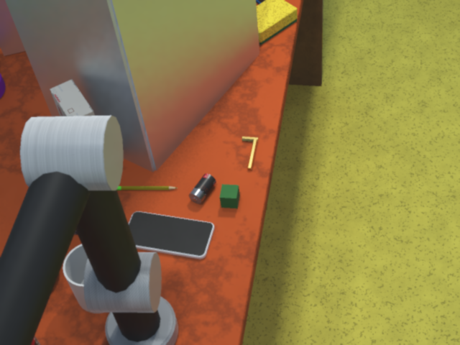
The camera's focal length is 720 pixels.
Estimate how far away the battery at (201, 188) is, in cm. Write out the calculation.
Physical span ~ 5.5 cm
Opposite edges: (192, 201), (211, 176)
Span in the image = sqrt((211 - 192)**2 + (201 - 176)**2) = 31 px
Distance from the camera = focal length * physical span / span in the image = 720 * 5.5 / 31 = 127.7 cm
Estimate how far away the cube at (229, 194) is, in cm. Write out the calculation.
Physical span ~ 3.9 cm
Opposite edges: (228, 208), (230, 185)
Span in the image = sqrt((230 - 228)**2 + (208 - 185)**2) = 23 px
Distance from the camera = focal length * physical span / span in the image = 720 * 3.9 / 23 = 122.1 cm
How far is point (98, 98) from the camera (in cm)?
122.7
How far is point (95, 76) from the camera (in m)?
1.180
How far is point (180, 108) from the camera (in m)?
1.293
